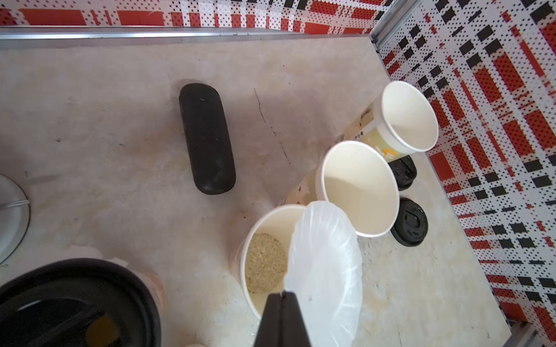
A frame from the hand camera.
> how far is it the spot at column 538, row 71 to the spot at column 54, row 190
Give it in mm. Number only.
769
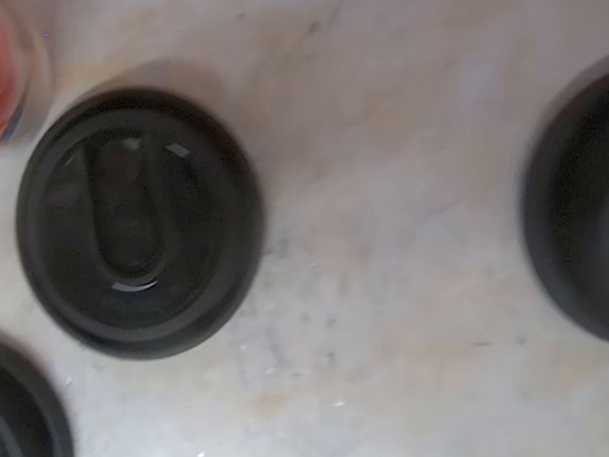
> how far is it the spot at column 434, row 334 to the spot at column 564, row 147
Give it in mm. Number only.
69
